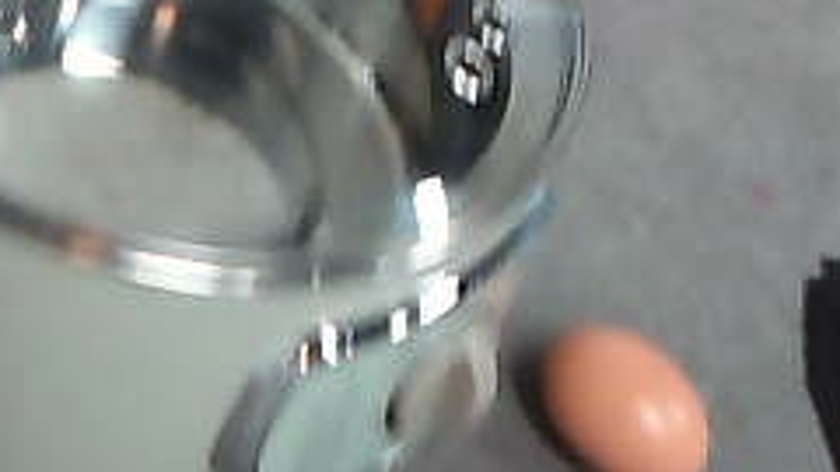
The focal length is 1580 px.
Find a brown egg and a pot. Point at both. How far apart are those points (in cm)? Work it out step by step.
Brown egg: at (624, 403), depth ≈ 50.8 cm
Pot: at (134, 78), depth ≈ 58.1 cm
Gap across the image ≈ 19.1 cm
Depth gap = 58.1 - 50.8 = 7.3 cm
Total distance = √(gap across the image² + depth gap²) = √(19.1² + 7.3²) = 20.4 cm
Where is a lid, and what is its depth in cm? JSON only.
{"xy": [362, 61], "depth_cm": 54.8}
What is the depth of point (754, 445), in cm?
55.2
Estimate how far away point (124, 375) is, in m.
0.383
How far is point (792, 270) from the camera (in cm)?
61.9
